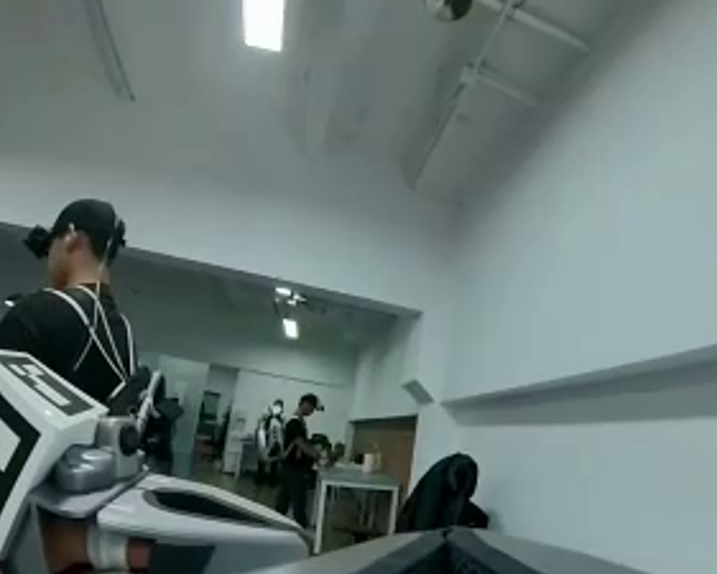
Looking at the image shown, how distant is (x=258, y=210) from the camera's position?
2937mm

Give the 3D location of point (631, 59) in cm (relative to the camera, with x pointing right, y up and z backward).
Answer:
(102.8, 97.8, -119.9)

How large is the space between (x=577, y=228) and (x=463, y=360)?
121.4 cm

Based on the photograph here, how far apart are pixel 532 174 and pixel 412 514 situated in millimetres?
1916

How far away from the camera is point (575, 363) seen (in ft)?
3.86

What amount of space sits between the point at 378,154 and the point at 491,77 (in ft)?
4.47

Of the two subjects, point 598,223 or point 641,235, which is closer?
point 641,235

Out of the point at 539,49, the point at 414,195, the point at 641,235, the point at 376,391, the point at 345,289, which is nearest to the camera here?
the point at 641,235

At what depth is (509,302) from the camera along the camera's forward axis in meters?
1.86

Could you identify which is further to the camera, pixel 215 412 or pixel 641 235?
pixel 215 412

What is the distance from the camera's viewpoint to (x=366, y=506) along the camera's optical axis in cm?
401.2

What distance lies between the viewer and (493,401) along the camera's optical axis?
2083 millimetres

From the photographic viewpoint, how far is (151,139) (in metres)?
2.98

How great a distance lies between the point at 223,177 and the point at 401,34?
5.446 ft

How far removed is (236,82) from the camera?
2761mm

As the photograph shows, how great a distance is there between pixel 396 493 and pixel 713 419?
342.4 cm

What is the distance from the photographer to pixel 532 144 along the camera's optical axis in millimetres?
2011

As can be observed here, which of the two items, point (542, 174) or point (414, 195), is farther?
point (414, 195)

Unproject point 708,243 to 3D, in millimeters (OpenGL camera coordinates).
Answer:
(870, 146, -717)

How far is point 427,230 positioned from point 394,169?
1.990ft

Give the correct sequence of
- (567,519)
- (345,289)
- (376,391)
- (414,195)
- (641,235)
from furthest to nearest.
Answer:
(376,391)
(414,195)
(345,289)
(567,519)
(641,235)

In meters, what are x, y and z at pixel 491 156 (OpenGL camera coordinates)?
(0.921, 0.971, -2.625)

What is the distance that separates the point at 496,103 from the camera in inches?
85.17
